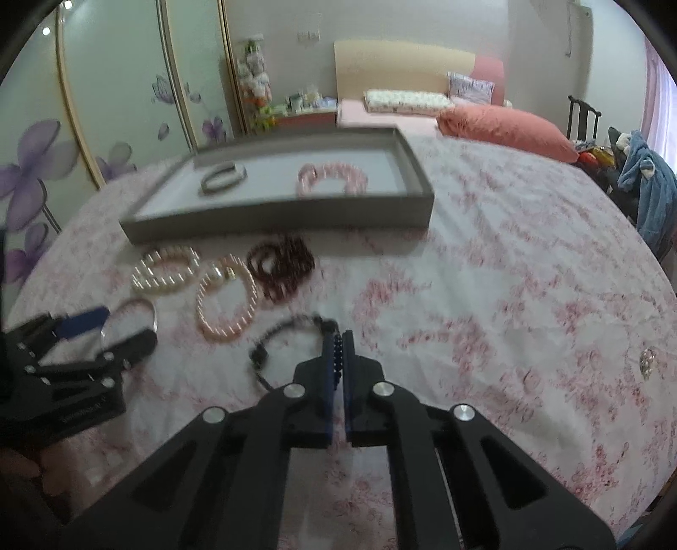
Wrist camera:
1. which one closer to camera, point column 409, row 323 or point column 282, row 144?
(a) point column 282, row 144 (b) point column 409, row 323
(b) point column 409, row 323
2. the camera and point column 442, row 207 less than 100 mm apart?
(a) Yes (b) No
(b) No
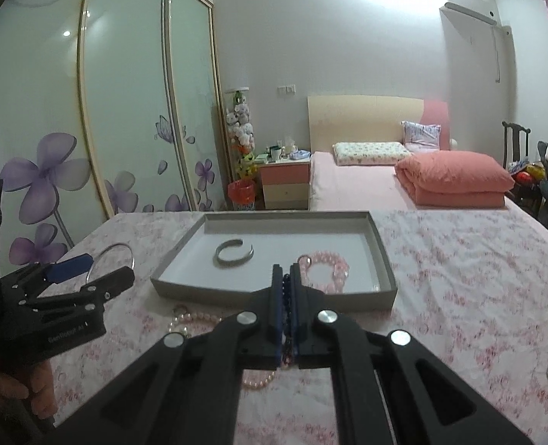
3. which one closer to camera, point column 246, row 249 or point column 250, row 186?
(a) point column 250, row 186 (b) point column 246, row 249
(b) point column 246, row 249
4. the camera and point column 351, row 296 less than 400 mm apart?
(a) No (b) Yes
(b) Yes
